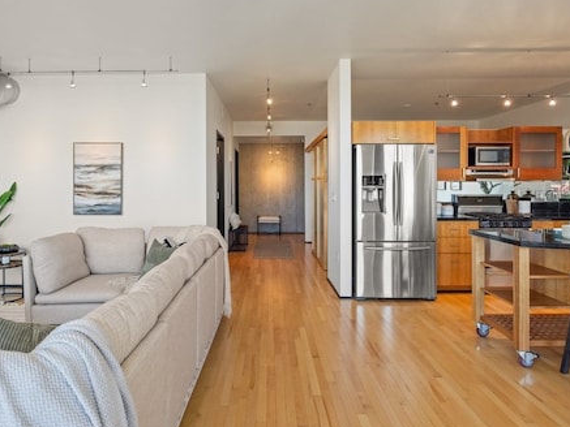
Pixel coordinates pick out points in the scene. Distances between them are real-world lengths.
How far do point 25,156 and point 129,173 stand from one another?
1384mm

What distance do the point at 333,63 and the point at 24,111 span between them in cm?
402

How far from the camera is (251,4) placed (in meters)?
3.03

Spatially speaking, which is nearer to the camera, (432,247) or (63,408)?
(63,408)

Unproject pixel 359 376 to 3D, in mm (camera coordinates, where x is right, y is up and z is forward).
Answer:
(508, -1129, 2804)

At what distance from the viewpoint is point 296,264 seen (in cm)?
682

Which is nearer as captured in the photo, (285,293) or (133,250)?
(133,250)

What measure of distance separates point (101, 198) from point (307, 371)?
354cm

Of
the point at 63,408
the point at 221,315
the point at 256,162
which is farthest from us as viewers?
the point at 256,162

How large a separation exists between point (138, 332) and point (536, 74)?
594 centimetres

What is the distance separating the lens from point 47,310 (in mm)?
3256

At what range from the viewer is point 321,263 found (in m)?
6.71

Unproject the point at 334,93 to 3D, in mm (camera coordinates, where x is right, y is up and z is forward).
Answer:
(625, 1551, 4925)

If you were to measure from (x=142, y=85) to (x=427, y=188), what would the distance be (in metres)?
3.66

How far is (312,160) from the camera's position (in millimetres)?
8840

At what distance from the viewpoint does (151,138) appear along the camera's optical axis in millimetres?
4933

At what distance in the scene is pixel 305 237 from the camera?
31.2ft

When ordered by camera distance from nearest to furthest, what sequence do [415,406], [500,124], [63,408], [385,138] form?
[63,408] → [415,406] → [385,138] → [500,124]

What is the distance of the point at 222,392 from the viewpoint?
2538mm

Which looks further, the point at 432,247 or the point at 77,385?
the point at 432,247

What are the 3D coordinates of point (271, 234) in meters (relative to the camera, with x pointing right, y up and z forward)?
(-0.38, -0.57, 10.75)

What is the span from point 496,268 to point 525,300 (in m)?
0.93

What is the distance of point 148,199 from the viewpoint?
16.3ft
